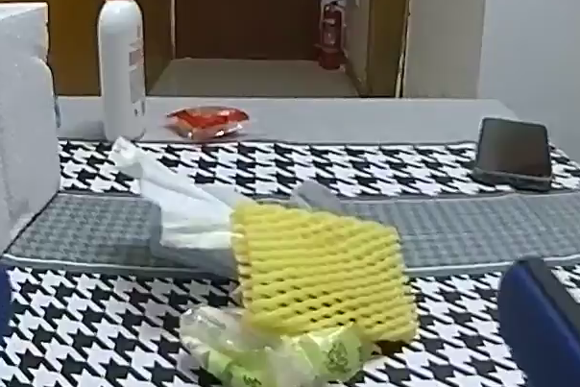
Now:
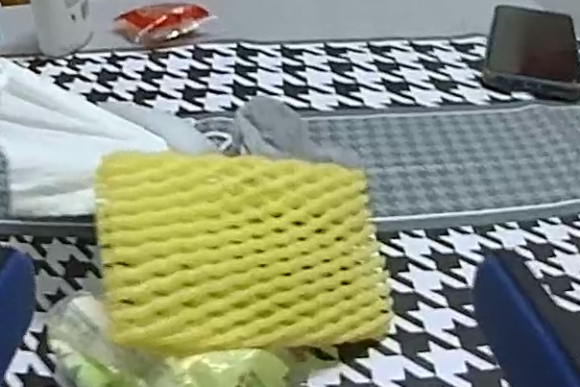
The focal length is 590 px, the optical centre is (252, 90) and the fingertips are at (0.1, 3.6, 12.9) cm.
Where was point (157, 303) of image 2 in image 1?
[278, 298]
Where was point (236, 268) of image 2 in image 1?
[322, 281]
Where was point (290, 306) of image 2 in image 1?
[355, 309]
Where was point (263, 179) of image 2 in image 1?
[334, 227]
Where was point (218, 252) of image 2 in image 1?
[311, 269]
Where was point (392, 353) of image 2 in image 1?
[418, 350]
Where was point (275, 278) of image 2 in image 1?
[345, 290]
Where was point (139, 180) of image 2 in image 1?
[262, 220]
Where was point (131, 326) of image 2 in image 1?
[263, 310]
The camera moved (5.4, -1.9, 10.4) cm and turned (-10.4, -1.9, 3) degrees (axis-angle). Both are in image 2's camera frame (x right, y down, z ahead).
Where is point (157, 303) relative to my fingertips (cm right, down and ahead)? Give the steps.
Same point in image 1: (278, 298)
Lens distortion: large, but it mostly cancels out here
Without the rotation = (278, 298) rotated by (10.4, 1.9, -3) degrees = (304, 182)
Parallax in x = 304 - 157 = 147 px
Pixels from centre = 304 - 252 = 52 px
Depth = (focal length × move right - pixels from centre × move ahead) / parallax = (590 × 5.4 - 52 × 10.4) / 147 = (3186 - 540.8) / 147 = 2645.2 / 147 = 18.0 cm
Right of the camera ≈ -3.1 cm
Down from the camera ≈ 6.9 cm
Offset = (right, down, depth) - fingertips = (-3.1, 6.9, 18.0) - (0.1, 3.6, 12.9) = (-3.2, 3.3, 5.1) cm
Between the fingers? no
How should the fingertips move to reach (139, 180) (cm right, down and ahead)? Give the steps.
Same point in image 1: (262, 220)
Lens distortion: small
Without the rotation = (262, 220) rotated by (10.4, 1.9, -3) degrees = (285, 110)
Parallax in x = 285 - 139 = 146 px
Pixels from centre = 285 - 252 = 33 px
Depth = (focal length × move right - pixels from centre × move ahead) / parallax = (590 × 5.4 - 33 × 10.4) / 146 = (3186 - 343.2) / 146 = 2842.8 / 146 = 19.5 cm
Right of the camera = (x - centre x) × depth / focal length = (139 - 252) × 19.5 / 590 = -3.7 cm
Down from the camera = (y - centre y) × depth / focal length = (180 - 90) × 19.5 / 590 = 3.0 cm
Offset = (right, down, depth) - fingertips = (-3.7, 3.0, 19.5) - (0.1, 3.6, 12.9) = (-3.8, -0.6, 6.6) cm
Between the fingers? no
